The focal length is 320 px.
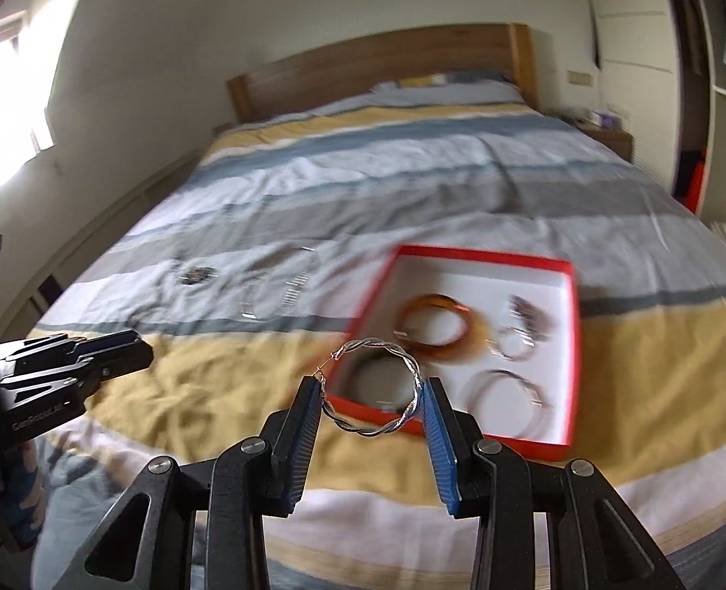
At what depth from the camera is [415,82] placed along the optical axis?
4.741ft

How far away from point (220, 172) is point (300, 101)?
808 millimetres

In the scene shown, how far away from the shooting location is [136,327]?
0.445 meters

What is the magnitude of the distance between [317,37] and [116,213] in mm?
1543

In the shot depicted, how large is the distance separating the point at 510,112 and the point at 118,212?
2051 millimetres

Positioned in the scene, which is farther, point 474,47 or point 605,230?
point 474,47

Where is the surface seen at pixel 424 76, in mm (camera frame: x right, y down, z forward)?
(333, -1230, 1460)

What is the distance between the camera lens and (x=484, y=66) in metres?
1.348

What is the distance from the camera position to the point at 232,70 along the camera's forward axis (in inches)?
62.44

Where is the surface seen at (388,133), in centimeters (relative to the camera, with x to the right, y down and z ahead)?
(8.9, -58.5, 104.5)

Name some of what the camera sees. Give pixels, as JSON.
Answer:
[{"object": "larger twisted silver hoop", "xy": [372, 389]}]

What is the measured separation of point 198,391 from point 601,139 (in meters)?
1.899

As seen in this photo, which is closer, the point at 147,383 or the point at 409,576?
the point at 409,576

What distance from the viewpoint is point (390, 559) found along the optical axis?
0.154 m

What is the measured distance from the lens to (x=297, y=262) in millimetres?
474

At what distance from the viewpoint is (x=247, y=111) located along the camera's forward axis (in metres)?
1.747

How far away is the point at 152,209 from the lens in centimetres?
164.5

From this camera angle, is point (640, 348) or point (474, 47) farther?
point (474, 47)
